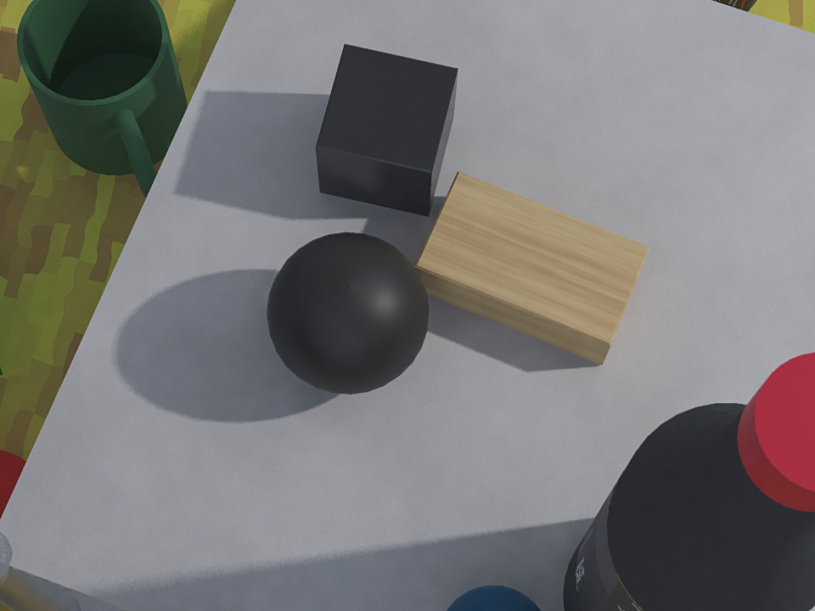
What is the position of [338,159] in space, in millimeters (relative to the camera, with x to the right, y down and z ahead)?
(-24, -51, 564)

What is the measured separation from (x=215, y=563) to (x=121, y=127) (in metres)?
0.329

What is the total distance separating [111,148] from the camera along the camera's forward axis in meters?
0.860

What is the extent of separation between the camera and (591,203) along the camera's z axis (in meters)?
0.598

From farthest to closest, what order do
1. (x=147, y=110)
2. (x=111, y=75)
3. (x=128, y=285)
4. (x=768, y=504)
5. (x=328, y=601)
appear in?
(x=111, y=75)
(x=147, y=110)
(x=128, y=285)
(x=328, y=601)
(x=768, y=504)

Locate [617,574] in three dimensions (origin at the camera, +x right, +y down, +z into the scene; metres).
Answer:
(0.056, 0.072, 0.438)

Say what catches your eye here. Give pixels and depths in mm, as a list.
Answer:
- ball [347,313]: 526 mm
- cube [385,129]: 561 mm

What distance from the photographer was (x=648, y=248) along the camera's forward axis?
567 mm

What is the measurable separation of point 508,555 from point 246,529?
0.090m

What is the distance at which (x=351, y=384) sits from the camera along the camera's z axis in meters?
0.540

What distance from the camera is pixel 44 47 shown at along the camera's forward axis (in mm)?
862

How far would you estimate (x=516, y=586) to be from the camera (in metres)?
0.552

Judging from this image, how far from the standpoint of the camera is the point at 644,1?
2.052 ft

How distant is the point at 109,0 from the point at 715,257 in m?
0.404

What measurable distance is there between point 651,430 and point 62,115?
0.394 meters

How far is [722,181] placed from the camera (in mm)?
601

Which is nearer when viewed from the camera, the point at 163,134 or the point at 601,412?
the point at 601,412

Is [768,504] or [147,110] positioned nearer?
[768,504]
